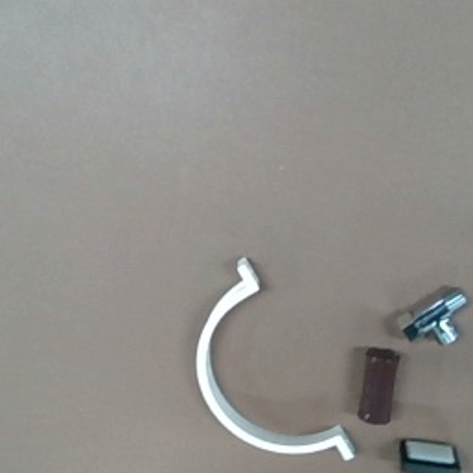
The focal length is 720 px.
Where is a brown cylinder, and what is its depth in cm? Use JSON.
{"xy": [383, 363], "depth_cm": 60.2}
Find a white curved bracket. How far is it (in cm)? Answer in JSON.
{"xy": [251, 433], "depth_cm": 63.5}
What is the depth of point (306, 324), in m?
0.627
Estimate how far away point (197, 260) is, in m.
0.622
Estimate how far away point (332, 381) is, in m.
0.637
